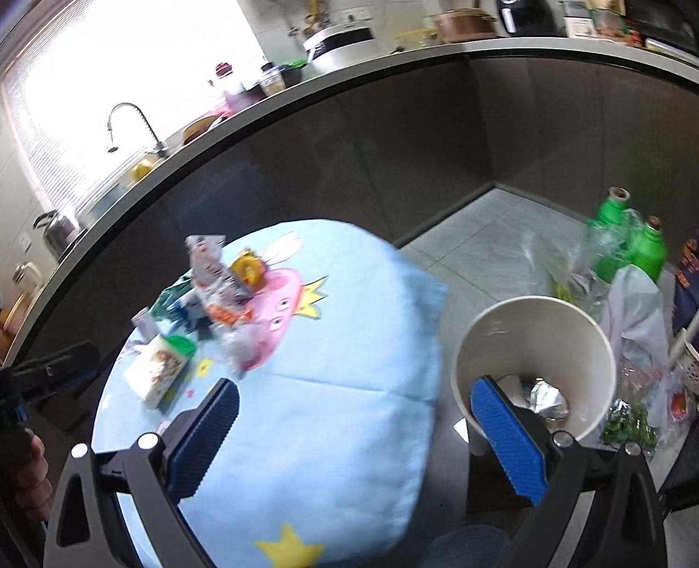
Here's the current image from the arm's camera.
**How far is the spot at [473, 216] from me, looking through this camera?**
48.8 inches.

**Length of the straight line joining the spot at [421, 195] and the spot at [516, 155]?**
20.5 inches.

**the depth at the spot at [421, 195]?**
46.3 inches.

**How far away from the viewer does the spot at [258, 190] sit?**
34.6 inches.

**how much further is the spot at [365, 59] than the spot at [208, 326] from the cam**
21.7 inches.

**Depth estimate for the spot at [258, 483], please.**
6.9 inches.

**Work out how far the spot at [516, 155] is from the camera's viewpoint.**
42.7 inches.

